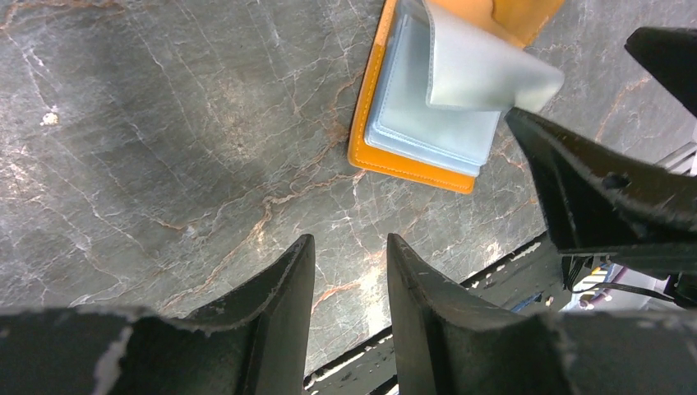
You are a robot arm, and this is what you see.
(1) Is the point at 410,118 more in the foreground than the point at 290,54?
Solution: No
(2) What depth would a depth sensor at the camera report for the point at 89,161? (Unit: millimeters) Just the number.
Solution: 118
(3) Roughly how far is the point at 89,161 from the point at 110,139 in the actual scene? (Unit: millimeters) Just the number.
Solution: 10
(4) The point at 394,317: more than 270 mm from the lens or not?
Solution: No
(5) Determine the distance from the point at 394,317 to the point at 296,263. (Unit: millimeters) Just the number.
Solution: 38
